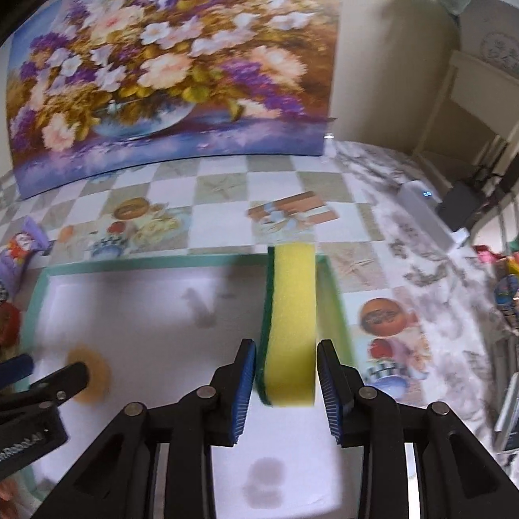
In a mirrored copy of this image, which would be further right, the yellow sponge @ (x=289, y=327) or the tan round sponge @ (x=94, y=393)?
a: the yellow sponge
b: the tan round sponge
b
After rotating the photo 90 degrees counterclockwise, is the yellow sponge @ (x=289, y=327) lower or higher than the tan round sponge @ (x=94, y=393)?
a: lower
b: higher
b
